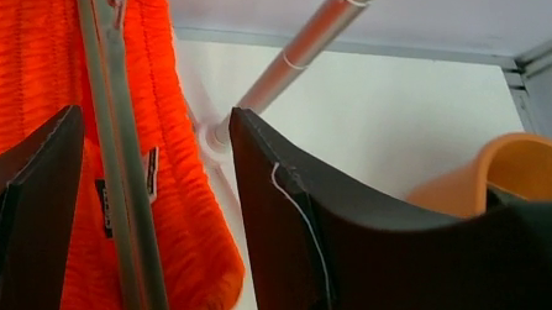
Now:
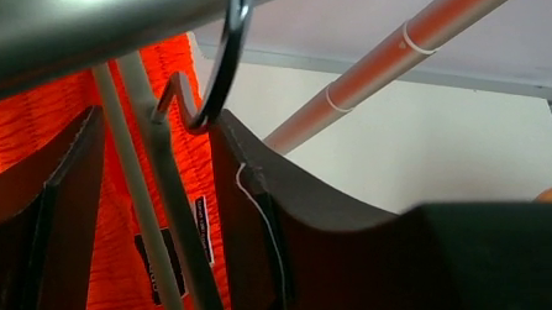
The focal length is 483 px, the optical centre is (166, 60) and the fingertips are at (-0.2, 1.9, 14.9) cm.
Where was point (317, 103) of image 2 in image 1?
[277, 64]
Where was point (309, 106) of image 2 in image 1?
[270, 69]
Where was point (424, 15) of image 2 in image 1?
out of view
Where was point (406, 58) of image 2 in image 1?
[347, 11]
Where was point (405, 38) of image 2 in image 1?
out of view
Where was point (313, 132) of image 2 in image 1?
[276, 93]
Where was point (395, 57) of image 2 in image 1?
[336, 11]
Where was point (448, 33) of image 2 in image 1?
out of view
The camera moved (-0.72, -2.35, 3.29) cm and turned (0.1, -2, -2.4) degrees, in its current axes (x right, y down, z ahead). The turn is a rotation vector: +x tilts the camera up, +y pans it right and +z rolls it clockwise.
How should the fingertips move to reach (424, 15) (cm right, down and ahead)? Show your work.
Same point in image 1: out of view, so can't triangulate
Depth by eye ≈ 23.6 cm
Right of the camera = (x - centre x) · depth / focal length = (424 - 166) · 23.6 / 483 = 12.6 cm
Down from the camera = (y - centre y) · depth / focal length = (15 - 60) · 23.6 / 483 = -2.2 cm
From the fingertips = (right, down, depth) - fingertips = (12.6, -2.2, 23.6) - (-0.2, 1.9, 14.9) = (12.8, -4.1, 8.7) cm
Would closing now pinch that exact spot? no
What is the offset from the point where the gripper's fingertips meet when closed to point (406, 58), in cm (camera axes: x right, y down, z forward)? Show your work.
Same point in image 1: (347, 11)
Lens distortion: small
Corrected for the turn = (347, 11) rotated by (-0.1, 2, 2.4) degrees = (368, 19)
Disparity in y = 19 - 58 = -39 px
Pixels from centre = 19 - 60 = -41 px
Depth = (focal length · move down - pixels from centre · move ahead) / disparity = (483 · (-2.35) - (-41) · 3.29) / (-39) = (-1135.05 - (-134.89)) / (-39) = -1000.16 / (-39) = 25.6 cm
Right of the camera ≈ 12.9 cm
Down from the camera ≈ -0.1 cm
From the fingertips = (right, down, depth) - fingertips = (12.9, -0.1, 25.6) - (-0.2, 1.9, 14.9) = (13.1, -2.0, 10.7) cm
Would closing now pinch that exact spot? no
